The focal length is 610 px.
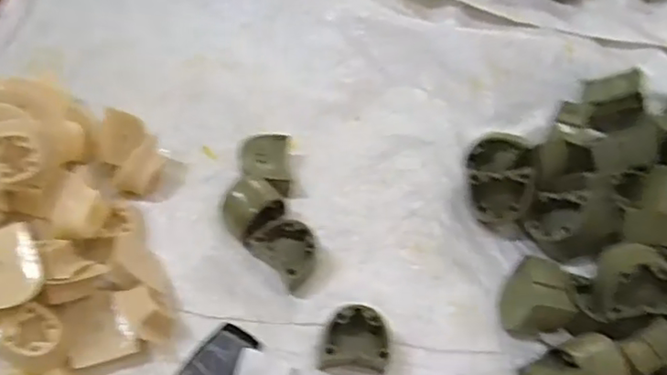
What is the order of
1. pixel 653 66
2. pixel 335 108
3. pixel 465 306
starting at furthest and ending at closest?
pixel 653 66, pixel 335 108, pixel 465 306

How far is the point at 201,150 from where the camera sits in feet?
1.641

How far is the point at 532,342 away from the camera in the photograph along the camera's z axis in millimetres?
428

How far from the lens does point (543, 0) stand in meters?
0.647

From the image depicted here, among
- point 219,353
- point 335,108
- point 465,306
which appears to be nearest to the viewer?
point 219,353

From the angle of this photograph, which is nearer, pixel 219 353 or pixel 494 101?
pixel 219 353

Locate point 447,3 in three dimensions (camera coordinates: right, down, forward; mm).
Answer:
(111, -181, 639)

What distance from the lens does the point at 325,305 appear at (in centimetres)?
43.1

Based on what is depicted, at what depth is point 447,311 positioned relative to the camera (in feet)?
1.422

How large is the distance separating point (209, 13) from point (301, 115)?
156 millimetres

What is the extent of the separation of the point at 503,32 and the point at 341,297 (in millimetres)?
299

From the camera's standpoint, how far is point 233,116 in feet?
1.730

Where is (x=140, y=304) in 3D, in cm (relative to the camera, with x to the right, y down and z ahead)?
(-12.5, 7.6, 37.8)

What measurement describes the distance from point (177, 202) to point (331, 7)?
0.248m

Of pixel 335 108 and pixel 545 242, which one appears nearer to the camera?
pixel 545 242

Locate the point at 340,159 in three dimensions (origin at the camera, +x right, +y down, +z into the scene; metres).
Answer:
(0.004, -0.021, 0.505)

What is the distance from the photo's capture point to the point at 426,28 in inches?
22.54

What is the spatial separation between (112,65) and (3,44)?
0.328ft

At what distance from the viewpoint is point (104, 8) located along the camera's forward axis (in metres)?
0.592

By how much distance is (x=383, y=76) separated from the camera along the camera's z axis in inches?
21.83

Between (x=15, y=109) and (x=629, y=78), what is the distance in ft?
1.567

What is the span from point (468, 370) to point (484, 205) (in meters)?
0.124
